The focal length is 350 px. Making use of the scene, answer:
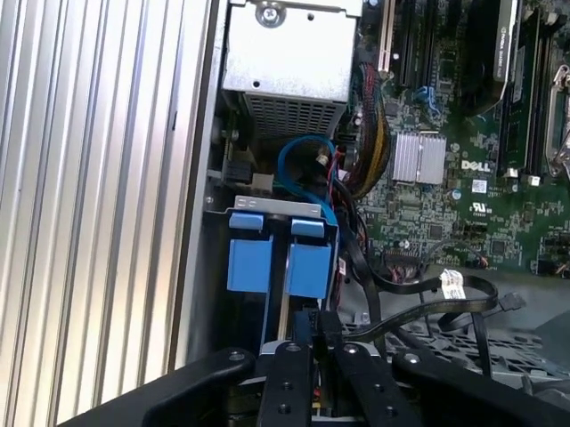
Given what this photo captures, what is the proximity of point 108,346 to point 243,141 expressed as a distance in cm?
25.5

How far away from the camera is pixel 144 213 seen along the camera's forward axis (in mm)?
338

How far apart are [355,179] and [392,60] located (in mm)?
138

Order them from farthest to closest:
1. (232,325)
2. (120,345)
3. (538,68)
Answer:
(120,345)
(538,68)
(232,325)

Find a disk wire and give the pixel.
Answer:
(309, 323)

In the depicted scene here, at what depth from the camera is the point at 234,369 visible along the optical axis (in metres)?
0.10

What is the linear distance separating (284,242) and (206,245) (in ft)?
0.13

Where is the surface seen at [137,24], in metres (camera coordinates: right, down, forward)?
(-0.146, -0.190, 0.342)

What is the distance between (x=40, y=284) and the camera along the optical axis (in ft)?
1.10

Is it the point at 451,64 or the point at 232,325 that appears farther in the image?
the point at 451,64

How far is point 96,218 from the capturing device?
337 mm

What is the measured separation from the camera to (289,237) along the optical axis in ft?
0.60

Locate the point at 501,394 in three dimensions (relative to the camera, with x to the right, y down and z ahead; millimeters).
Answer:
(54, 44, 87)

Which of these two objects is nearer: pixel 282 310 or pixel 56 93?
pixel 282 310

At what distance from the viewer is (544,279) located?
323mm

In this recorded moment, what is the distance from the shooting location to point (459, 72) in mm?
314

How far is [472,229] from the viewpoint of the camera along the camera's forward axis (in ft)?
1.03

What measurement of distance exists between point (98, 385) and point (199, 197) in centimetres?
27.4
